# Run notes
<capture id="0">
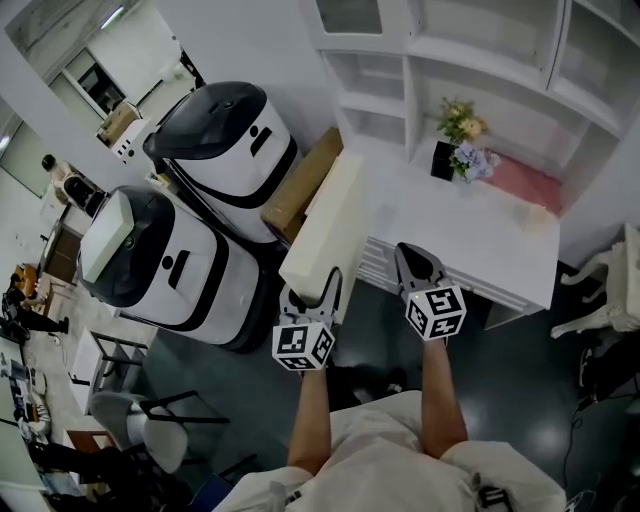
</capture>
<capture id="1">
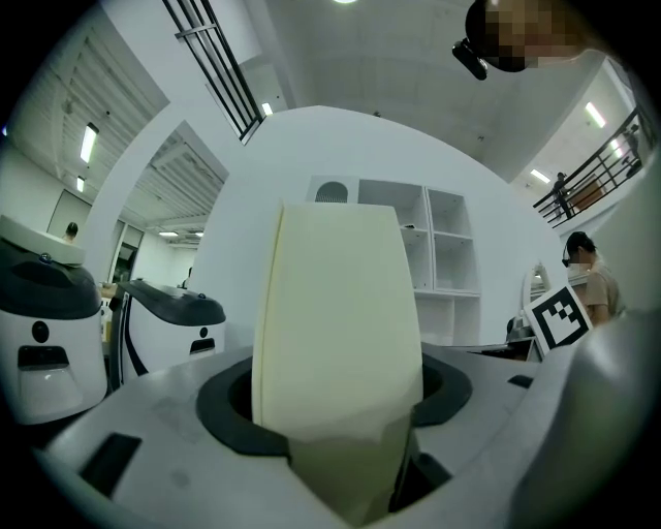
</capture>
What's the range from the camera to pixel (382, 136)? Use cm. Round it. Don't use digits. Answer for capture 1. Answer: one hundred thirty-one centimetres
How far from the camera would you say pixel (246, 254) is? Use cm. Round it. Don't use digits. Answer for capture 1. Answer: one hundred nine centimetres
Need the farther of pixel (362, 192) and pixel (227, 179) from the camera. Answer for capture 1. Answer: pixel (227, 179)
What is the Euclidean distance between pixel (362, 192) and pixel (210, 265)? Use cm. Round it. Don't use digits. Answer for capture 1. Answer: one hundred thirty-three centimetres
